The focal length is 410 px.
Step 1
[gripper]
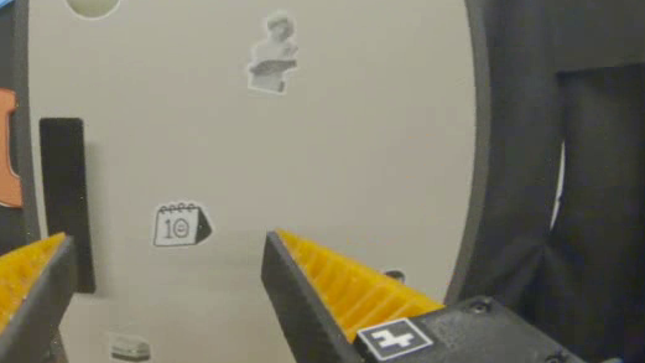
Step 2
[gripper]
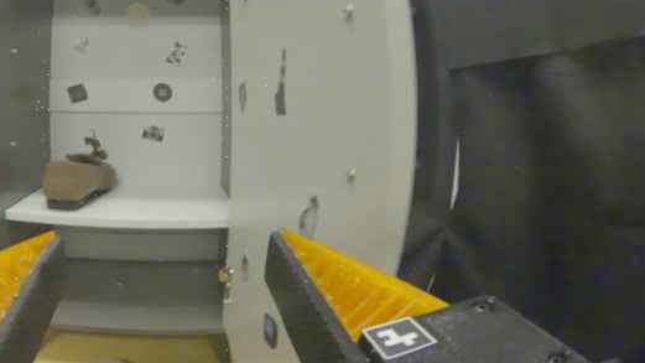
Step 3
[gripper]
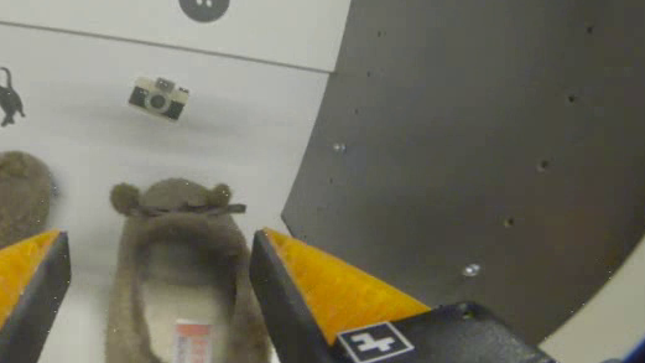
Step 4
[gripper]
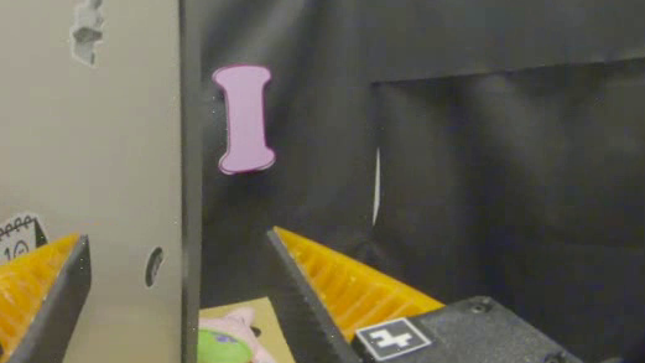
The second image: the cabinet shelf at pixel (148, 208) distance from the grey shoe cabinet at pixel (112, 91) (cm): 30.4
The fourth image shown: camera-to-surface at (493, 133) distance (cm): 95.0
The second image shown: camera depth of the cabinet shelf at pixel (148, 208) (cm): 59.5
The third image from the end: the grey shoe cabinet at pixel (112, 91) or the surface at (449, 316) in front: surface at (449, 316)
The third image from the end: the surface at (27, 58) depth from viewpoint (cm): 50.3
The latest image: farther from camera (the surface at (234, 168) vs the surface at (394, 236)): surface at (394, 236)
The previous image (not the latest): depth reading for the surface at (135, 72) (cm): 26.3
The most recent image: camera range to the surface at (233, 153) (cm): 100.5
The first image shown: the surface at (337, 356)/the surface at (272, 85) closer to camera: surface at (337, 356)
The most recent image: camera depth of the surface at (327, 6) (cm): 110.0
